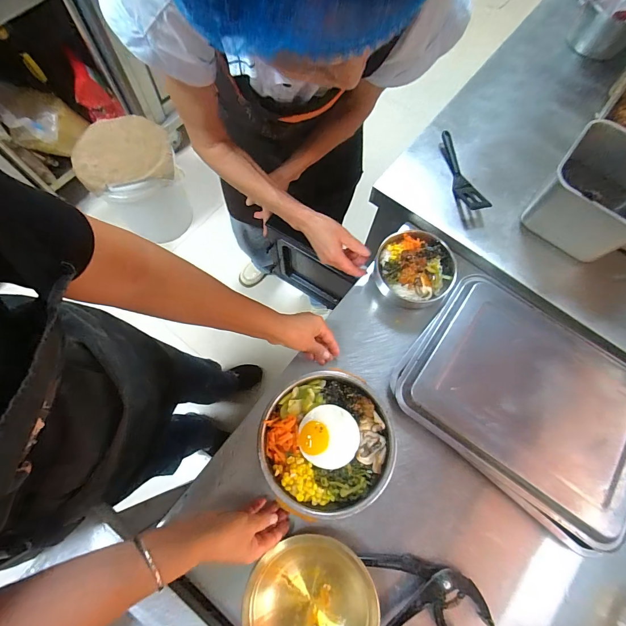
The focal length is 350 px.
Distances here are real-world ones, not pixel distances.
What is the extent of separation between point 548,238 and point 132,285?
26.99 inches

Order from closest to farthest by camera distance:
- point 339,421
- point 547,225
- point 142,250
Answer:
point 142,250, point 339,421, point 547,225

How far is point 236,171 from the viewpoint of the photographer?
0.561 m

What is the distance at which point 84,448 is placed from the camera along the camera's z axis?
39.3 centimetres

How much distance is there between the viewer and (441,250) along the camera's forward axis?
0.611 metres

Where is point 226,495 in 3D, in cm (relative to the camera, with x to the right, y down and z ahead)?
(-14.5, 30.6, 58.4)

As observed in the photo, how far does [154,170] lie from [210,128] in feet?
2.467

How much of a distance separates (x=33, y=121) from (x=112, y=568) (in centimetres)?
146.4

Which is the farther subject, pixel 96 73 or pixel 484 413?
pixel 96 73

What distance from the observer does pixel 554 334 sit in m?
0.590

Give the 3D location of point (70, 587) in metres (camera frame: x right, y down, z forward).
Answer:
(-0.220, 0.248, 0.316)

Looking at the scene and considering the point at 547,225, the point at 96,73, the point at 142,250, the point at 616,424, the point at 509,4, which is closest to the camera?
the point at 142,250

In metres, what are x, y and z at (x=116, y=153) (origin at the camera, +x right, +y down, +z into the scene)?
(-0.655, -0.533, 1.162)

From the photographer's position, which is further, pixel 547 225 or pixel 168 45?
pixel 547 225

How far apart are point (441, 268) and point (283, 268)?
0.447 m

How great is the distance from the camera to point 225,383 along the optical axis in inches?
48.10

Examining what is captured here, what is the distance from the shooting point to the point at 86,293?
1.127 ft

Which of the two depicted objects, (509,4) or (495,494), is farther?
(509,4)

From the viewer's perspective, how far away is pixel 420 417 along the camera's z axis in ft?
1.822

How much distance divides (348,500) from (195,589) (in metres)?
0.249

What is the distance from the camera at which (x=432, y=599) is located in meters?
0.476

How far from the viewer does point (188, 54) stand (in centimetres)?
39.6

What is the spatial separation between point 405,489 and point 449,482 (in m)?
0.071
